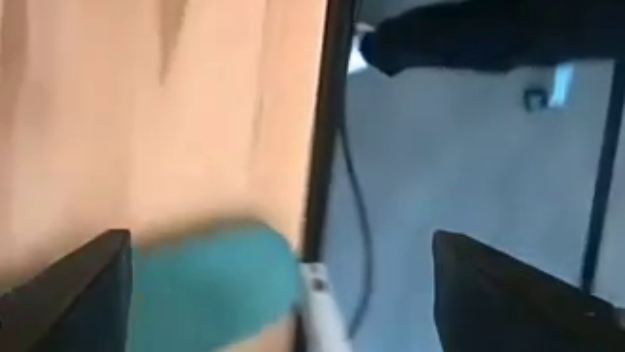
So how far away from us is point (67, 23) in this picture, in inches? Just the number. 14.5
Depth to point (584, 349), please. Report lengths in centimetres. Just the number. 7.3
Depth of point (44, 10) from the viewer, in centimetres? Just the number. 36.0
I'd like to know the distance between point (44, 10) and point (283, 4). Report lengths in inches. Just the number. 6.6
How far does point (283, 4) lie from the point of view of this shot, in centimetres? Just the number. 44.3
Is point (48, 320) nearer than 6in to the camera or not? yes
